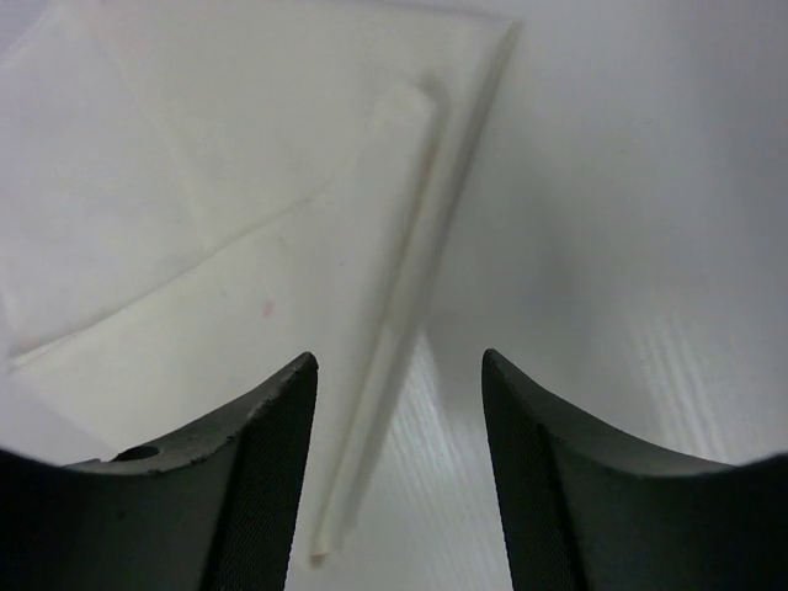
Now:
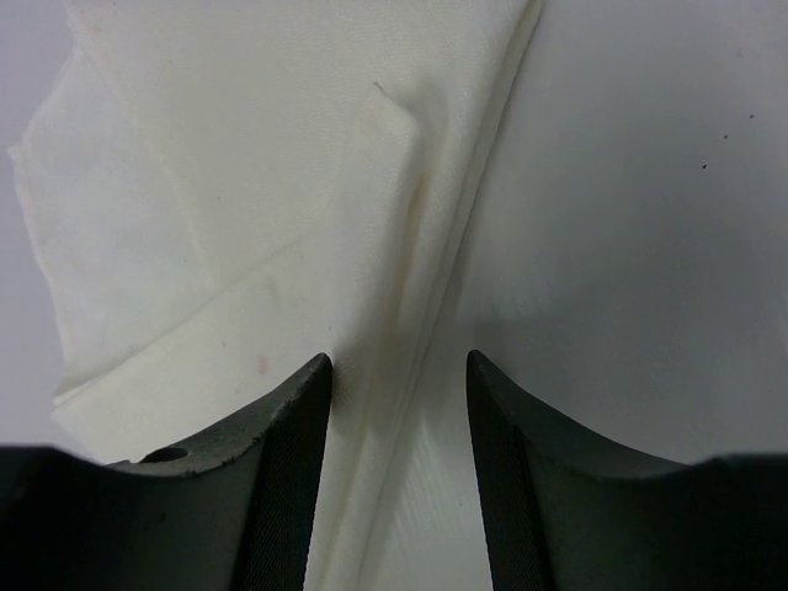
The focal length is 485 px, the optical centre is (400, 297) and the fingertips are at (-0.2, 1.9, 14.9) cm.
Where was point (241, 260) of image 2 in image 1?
[245, 219]
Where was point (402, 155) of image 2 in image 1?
[421, 134]
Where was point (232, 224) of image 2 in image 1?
[235, 188]
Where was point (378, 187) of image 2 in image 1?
[397, 158]
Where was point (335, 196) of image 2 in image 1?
[346, 165]
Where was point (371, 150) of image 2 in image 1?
[393, 126]
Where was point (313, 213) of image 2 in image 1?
[322, 179]
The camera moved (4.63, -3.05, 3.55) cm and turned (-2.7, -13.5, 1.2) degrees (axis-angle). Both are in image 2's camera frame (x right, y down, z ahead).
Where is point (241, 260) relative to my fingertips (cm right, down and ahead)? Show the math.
In image 1: (245, 219)
Lens distortion: small
With the camera's turn undone = (245, 219) rotated by (2.7, 13.5, -1.2) degrees = (362, 201)
Parallax in x = 362 - 241 = 121 px
Pixels from centre = 362 - 400 = -38 px
Depth = (focal length * move right - pixels from centre * move ahead) / parallax = (485 * 4.63 - (-38) * 3.55) / 121 = (2245.55 - (-134.9)) / 121 = 2380.45 / 121 = 19.7 cm
Right of the camera = (x - centre x) * depth / focal length = (241 - 400) * 19.7 / 485 = -6.5 cm
Down from the camera = (y - centre y) * depth / focal length = (260 - 297) * 19.7 / 485 = -1.5 cm
From the fingertips = (right, down, depth) - fingertips = (-6.5, -1.5, 19.7) - (-0.2, 1.9, 14.9) = (-6.3, -3.4, 4.8) cm
Between the fingers? no
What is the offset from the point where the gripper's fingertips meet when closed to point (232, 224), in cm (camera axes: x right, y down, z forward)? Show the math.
In image 1: (235, 188)
Lens distortion: small
With the camera's turn undone = (235, 188) rotated by (2.7, 13.5, -1.2) degrees = (352, 172)
Parallax in x = 352 - 232 = 120 px
Pixels from centre = 352 - 400 = -48 px
Depth = (focal length * move right - pixels from centre * move ahead) / parallax = (485 * 4.63 - (-48) * 3.55) / 120 = (2245.55 - (-170.4)) / 120 = 2415.95 / 120 = 20.1 cm
Right of the camera = (x - centre x) * depth / focal length = (232 - 400) * 20.1 / 485 = -7.0 cm
Down from the camera = (y - centre y) * depth / focal length = (224 - 297) * 20.1 / 485 = -3.0 cm
From the fingertips = (right, down, depth) - fingertips = (-7.0, -3.0, 20.1) - (-0.2, 1.9, 14.9) = (-6.8, -4.9, 5.2) cm
Between the fingers? no
